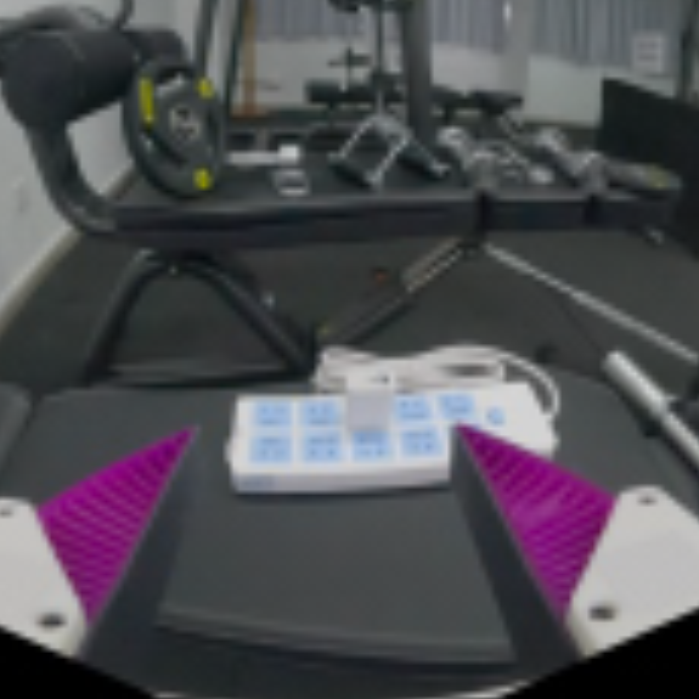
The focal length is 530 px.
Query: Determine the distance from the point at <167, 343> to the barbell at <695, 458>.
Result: 1388 mm
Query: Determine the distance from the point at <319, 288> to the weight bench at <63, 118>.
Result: 1324 mm
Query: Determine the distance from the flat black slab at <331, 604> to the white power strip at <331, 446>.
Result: 149 mm
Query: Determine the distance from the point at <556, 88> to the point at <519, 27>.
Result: 696 mm
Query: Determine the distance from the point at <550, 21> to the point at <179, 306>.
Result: 4274 mm
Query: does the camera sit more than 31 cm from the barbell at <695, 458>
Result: yes
